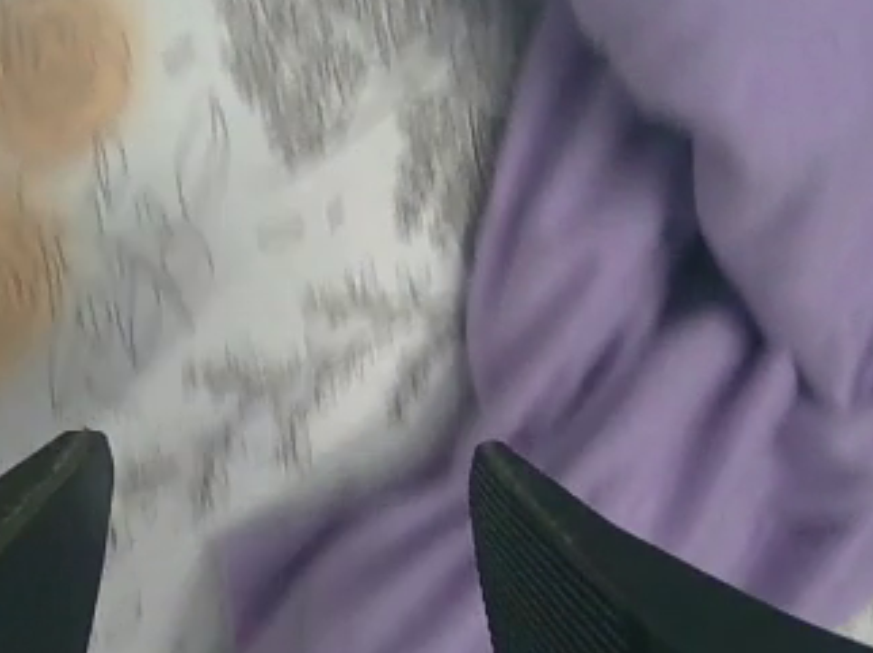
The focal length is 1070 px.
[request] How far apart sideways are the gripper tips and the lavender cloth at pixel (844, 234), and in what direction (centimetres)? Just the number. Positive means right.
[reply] +9.7
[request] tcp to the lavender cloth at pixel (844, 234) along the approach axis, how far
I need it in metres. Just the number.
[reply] 0.048
